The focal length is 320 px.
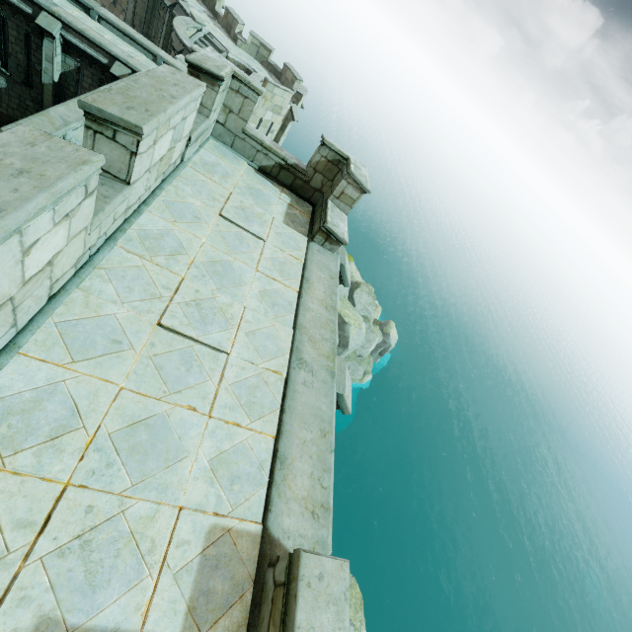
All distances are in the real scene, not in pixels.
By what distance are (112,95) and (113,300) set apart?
2.29 m

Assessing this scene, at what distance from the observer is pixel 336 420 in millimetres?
35750

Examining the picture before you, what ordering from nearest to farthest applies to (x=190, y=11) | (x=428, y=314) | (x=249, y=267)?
(x=249, y=267), (x=190, y=11), (x=428, y=314)

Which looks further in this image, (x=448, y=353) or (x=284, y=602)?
(x=448, y=353)

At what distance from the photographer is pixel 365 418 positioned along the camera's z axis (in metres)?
46.8

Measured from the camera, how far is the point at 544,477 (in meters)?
64.2

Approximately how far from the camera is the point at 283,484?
345 cm

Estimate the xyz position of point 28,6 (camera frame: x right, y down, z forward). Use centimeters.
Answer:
(-1277, -1373, 1402)

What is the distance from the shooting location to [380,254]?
72.1 m

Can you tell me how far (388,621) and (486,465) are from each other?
2479 centimetres

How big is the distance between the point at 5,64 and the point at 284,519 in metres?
24.7

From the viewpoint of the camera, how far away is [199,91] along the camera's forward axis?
15.4 feet

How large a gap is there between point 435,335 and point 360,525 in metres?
40.1

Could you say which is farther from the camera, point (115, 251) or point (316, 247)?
point (316, 247)

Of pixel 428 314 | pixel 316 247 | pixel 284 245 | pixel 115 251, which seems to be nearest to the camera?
pixel 115 251

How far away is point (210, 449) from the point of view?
10.8 ft

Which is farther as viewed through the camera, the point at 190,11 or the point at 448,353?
the point at 448,353

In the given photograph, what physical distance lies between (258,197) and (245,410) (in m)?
4.59

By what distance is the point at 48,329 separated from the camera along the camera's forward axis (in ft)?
10.0

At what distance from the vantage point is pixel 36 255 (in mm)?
2525

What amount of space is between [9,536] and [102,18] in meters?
24.1

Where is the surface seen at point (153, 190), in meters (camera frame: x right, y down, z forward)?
(-2.51, -1.94, 4.88)

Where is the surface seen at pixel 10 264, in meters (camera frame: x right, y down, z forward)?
(-2.18, -0.37, 2.25)
